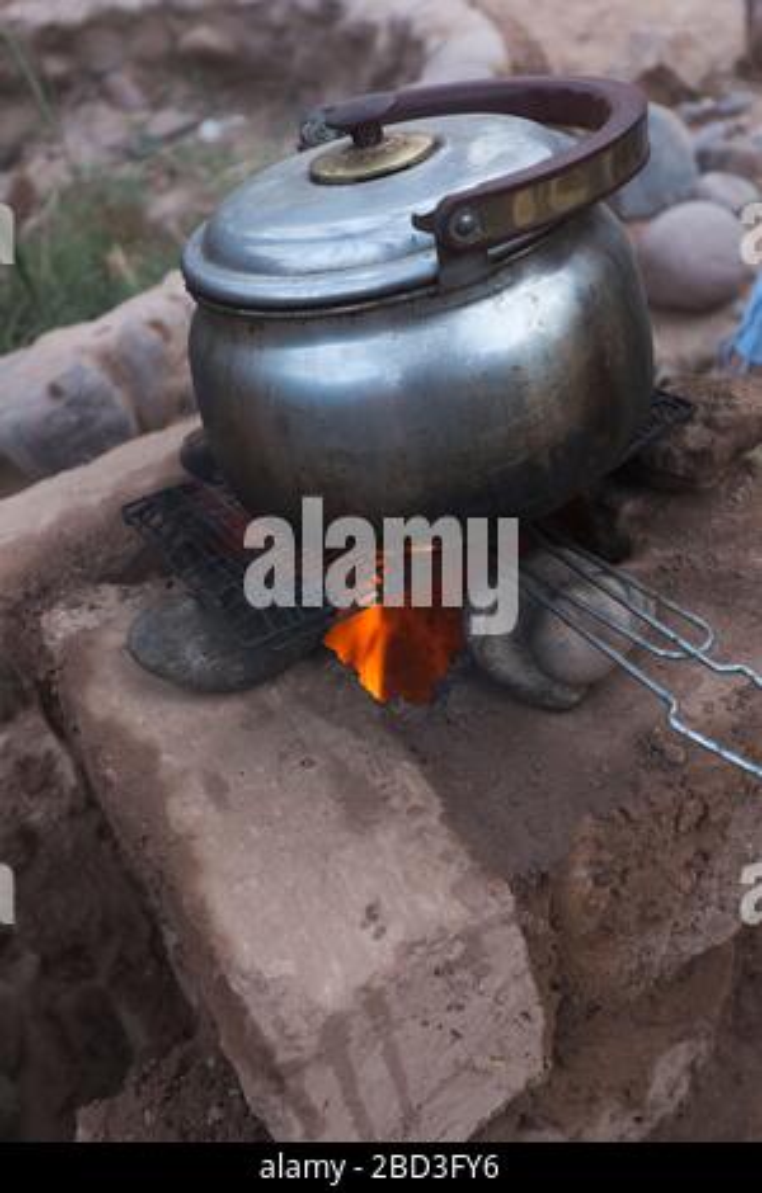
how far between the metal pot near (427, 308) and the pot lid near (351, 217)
That's roughly 0.063 metres.
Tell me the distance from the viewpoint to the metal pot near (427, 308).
Roughly 0.847 metres.
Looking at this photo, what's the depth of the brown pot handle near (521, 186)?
I'd estimate 0.802 metres.
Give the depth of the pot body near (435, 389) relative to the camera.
I'd say 0.850 metres.
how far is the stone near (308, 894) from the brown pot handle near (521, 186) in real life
I'd say 0.395 metres.
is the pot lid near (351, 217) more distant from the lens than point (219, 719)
nope
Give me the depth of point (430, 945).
The camera is 0.877 metres from point (430, 945).
